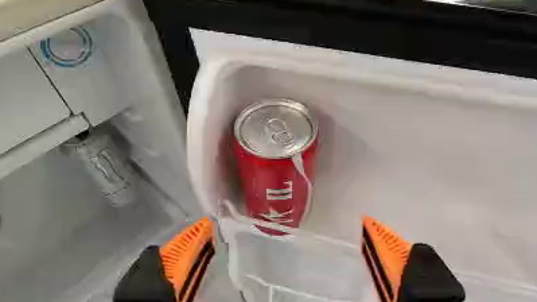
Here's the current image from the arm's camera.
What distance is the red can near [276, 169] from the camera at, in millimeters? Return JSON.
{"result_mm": 201}

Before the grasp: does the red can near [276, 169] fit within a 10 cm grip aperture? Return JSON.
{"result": true}

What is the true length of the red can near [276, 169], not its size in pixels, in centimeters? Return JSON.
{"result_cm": 9.3}

